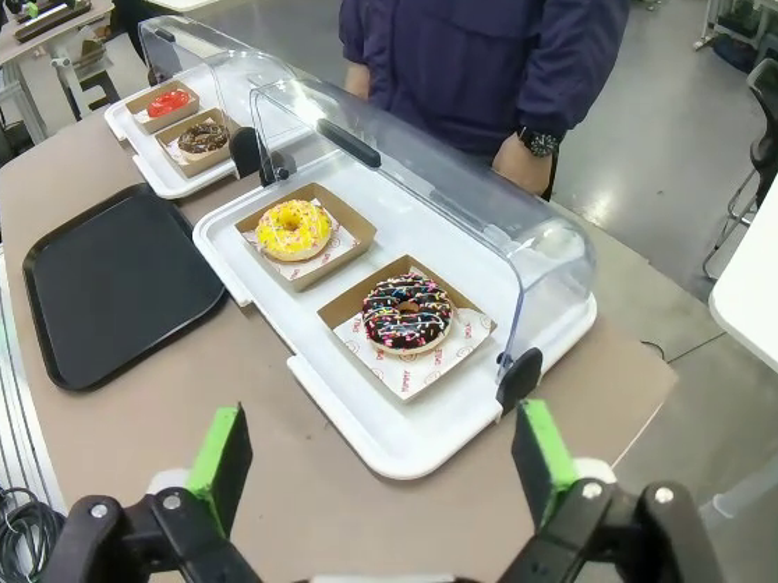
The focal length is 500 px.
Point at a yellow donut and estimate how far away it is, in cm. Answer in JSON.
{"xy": [294, 228], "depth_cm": 63.6}
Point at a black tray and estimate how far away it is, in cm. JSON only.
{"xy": [117, 279], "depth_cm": 64.4}
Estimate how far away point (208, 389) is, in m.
0.511
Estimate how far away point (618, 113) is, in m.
2.244
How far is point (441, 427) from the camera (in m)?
0.454
